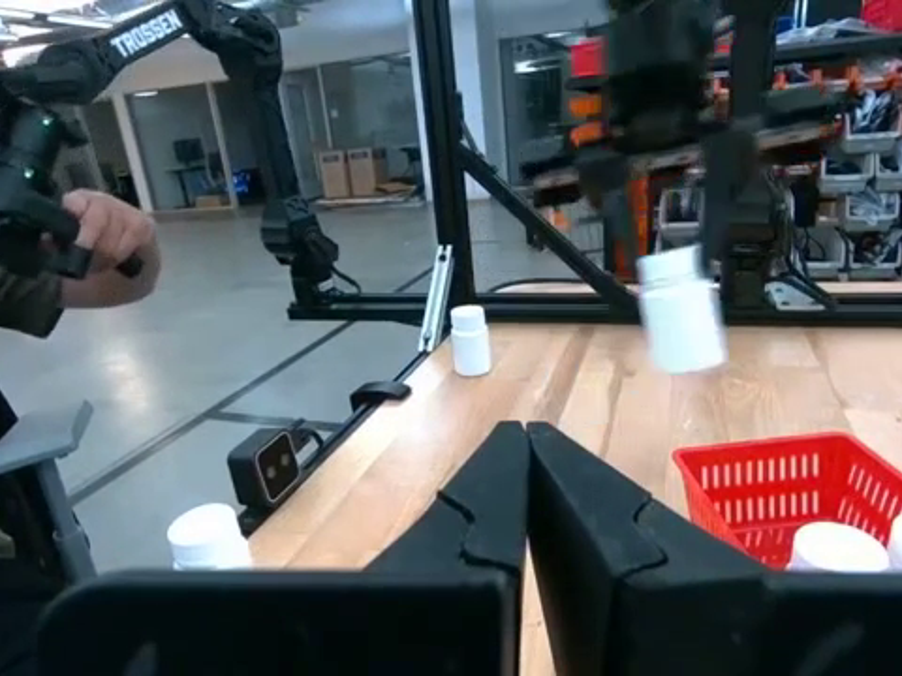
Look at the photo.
An arrow drawn on the photo from the bottle at column 677, row 293 to the round cap at column 837, row 547 points which way horizontally, left or right?
Right.
In standard pixel coordinates, does the round cap at column 837, row 547 have a larger x-coordinate than the bottle at column 677, row 293?
Yes.
